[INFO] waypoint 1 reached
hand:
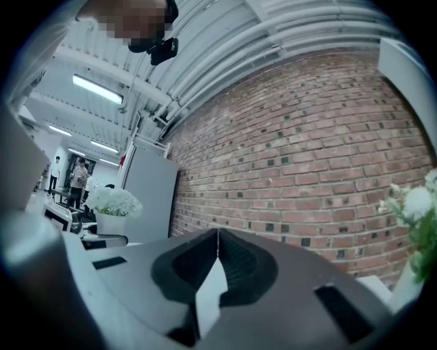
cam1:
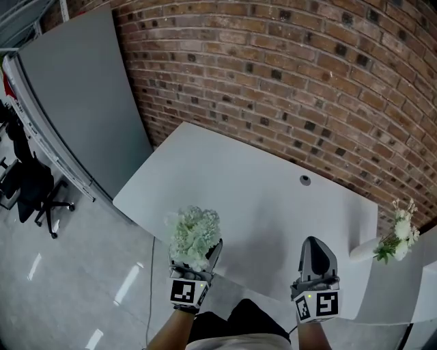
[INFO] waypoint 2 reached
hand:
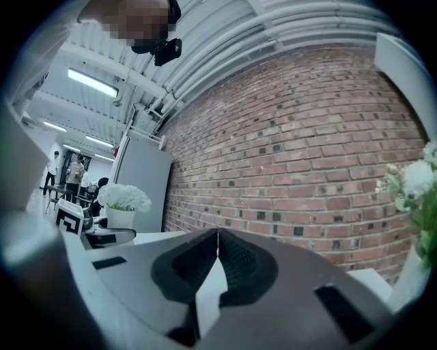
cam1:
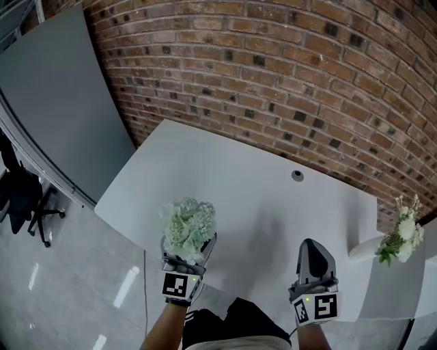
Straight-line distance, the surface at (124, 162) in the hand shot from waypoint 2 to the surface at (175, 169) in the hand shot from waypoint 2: 54 cm.
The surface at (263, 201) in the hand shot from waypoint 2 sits 49 cm from the camera.
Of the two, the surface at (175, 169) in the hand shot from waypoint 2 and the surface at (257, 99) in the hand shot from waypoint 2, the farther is the surface at (175, 169) in the hand shot from waypoint 2.
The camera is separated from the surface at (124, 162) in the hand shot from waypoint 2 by 71 cm.
